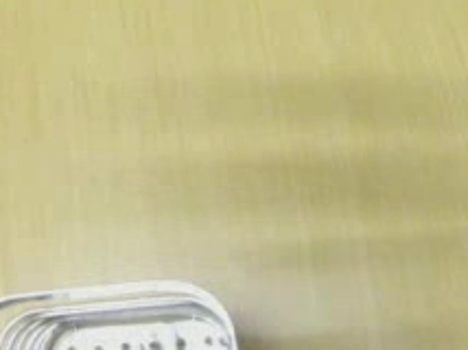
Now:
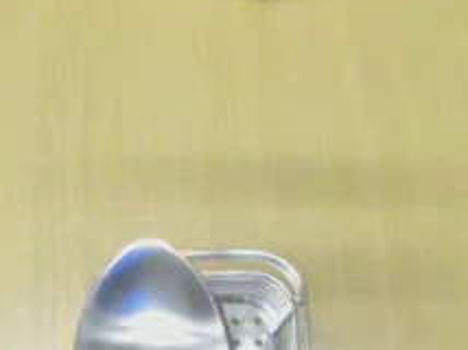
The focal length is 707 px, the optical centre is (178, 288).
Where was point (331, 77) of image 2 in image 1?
[284, 33]
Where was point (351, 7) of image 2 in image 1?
out of view
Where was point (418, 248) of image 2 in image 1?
[403, 234]
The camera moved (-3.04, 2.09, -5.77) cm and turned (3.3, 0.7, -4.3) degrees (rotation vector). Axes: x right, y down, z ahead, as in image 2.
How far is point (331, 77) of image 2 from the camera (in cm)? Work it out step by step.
In image 1: (284, 33)
Lens distortion: too large to triangulate
Estimated depth ≈ 37.1 cm
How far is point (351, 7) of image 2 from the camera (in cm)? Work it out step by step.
In image 1: out of view, so can't triangulate
Estimated depth ≈ 38.4 cm
